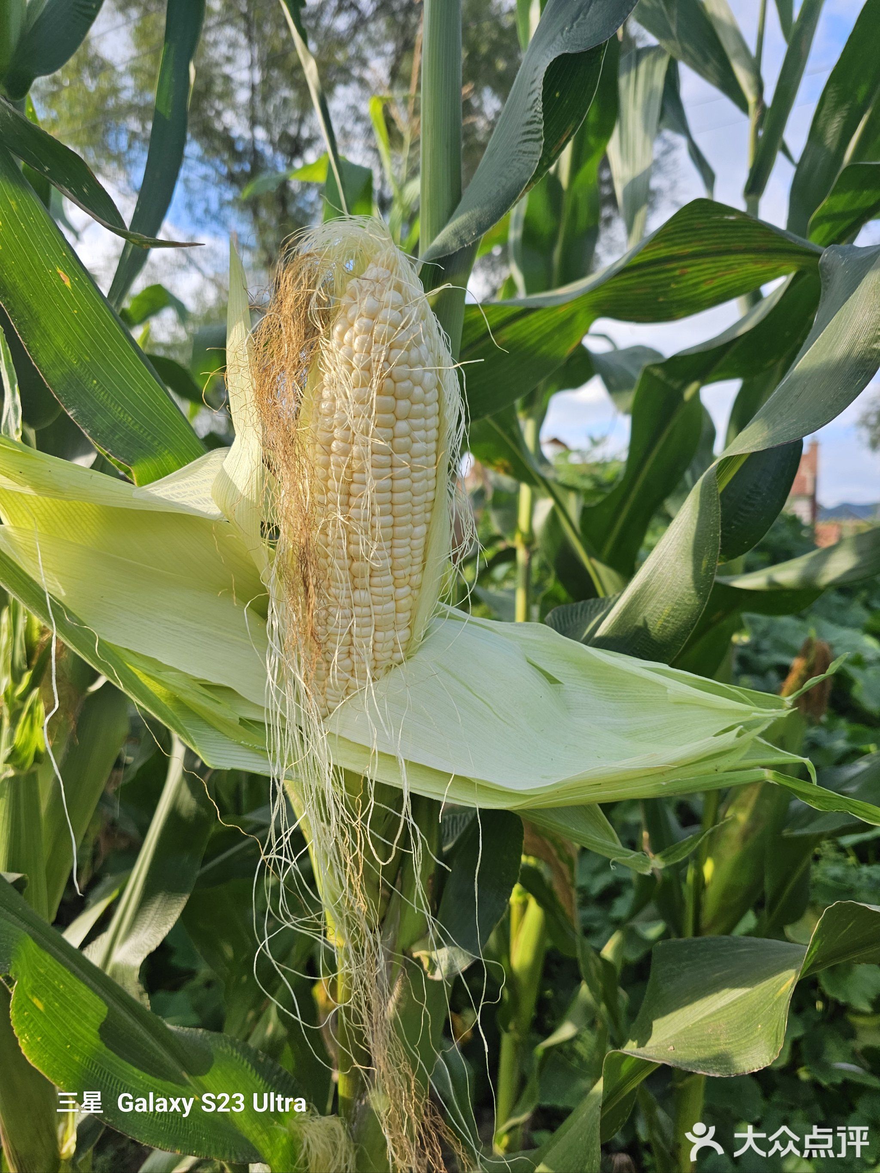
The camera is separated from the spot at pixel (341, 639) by 493 millimeters.
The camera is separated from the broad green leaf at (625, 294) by 652 millimeters.
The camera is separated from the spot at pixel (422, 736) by 492 millimeters.
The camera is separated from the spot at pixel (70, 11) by 648 millimeters.
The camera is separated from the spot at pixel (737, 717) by 504 millimeters.
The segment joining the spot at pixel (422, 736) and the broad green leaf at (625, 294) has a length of 357 millimeters.
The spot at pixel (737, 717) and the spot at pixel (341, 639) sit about 220 millimeters from each other.
